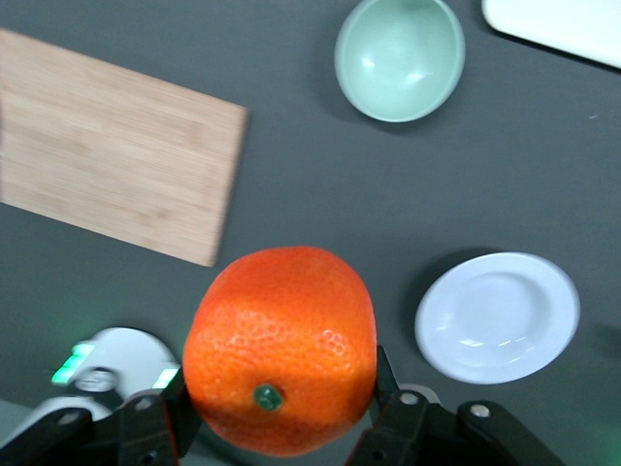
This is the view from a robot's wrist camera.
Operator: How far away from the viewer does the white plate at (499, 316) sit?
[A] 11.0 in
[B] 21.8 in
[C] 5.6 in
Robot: B
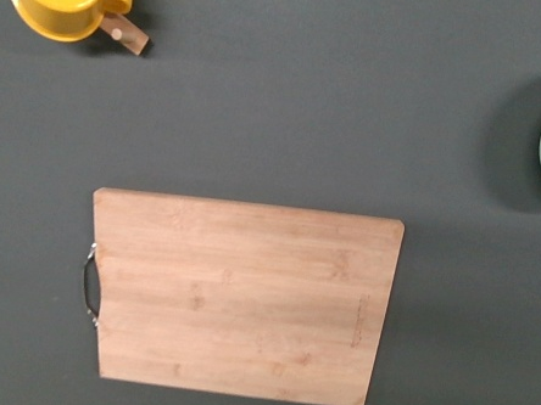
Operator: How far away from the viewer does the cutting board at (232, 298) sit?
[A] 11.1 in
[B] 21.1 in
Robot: B
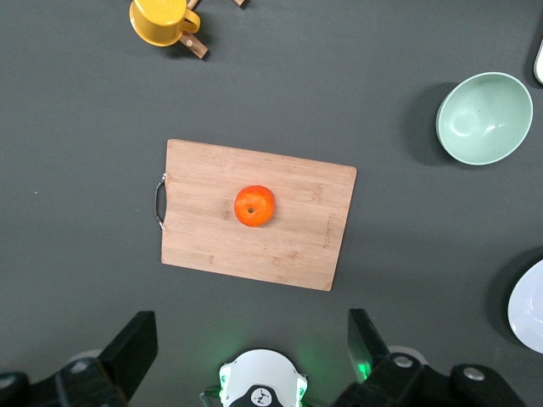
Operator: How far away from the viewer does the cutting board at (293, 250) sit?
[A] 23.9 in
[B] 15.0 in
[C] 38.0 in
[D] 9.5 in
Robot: A
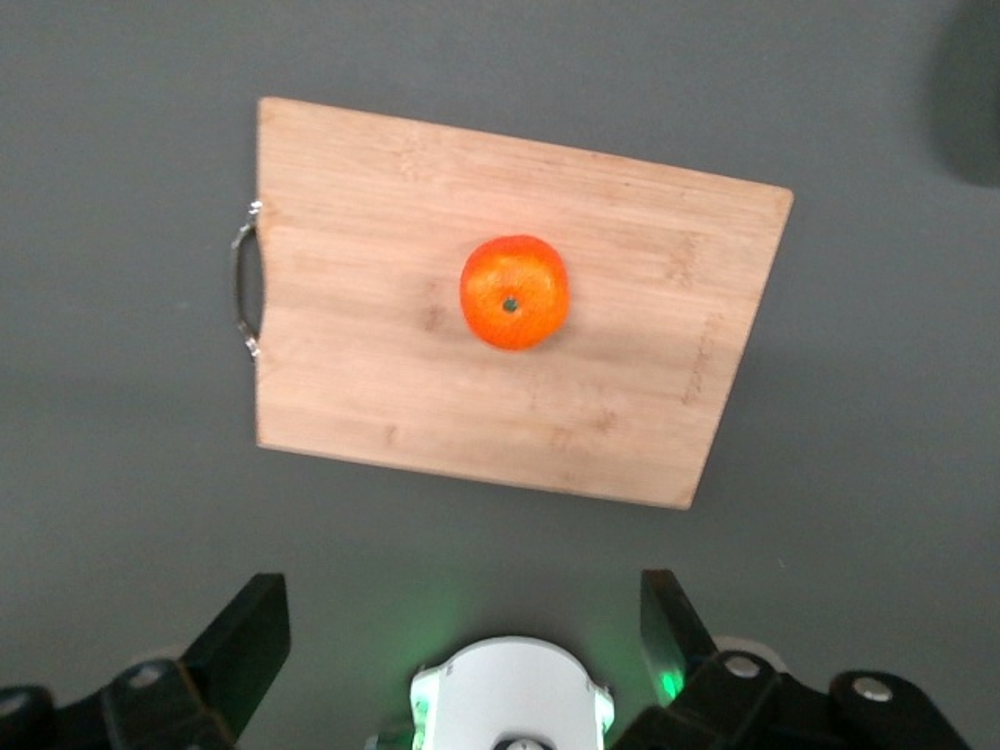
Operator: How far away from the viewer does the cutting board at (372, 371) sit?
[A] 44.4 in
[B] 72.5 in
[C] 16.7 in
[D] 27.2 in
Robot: C
